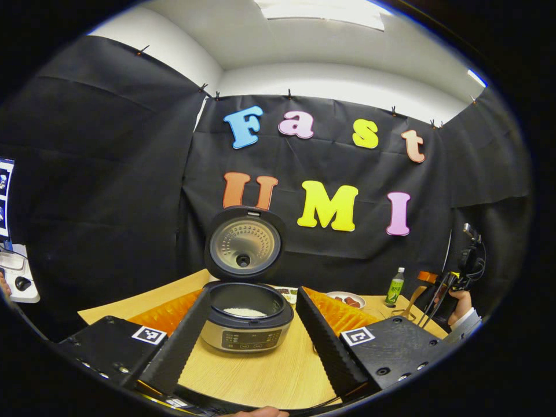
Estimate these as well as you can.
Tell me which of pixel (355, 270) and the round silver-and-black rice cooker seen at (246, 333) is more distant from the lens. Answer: Pixel (355, 270)
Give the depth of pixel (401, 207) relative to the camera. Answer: 101.8 centimetres
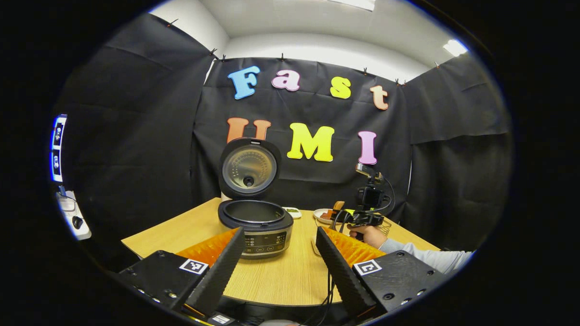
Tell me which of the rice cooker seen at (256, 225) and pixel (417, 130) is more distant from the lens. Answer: Pixel (417, 130)
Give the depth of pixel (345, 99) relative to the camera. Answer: 117.2 centimetres
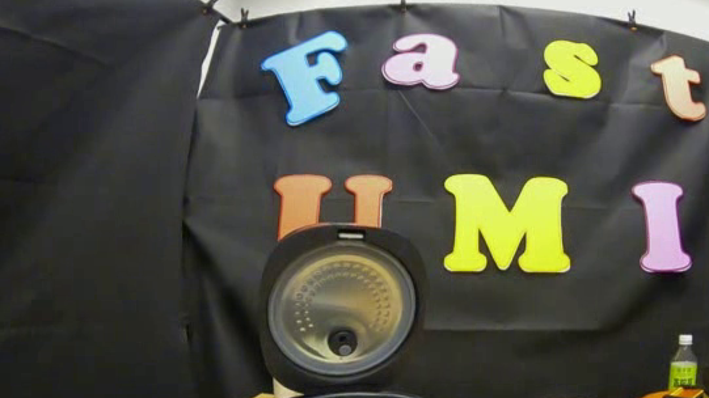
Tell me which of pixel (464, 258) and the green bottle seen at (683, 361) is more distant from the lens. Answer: Pixel (464, 258)
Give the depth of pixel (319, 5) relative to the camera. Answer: 140.1 centimetres
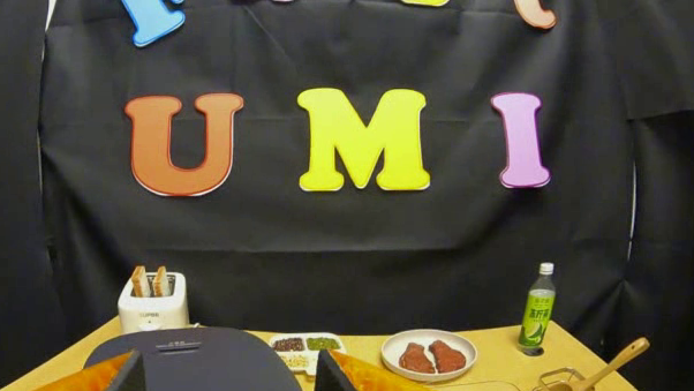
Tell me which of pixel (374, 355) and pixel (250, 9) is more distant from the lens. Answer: Pixel (250, 9)
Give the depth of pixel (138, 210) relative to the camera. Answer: 87.2 centimetres
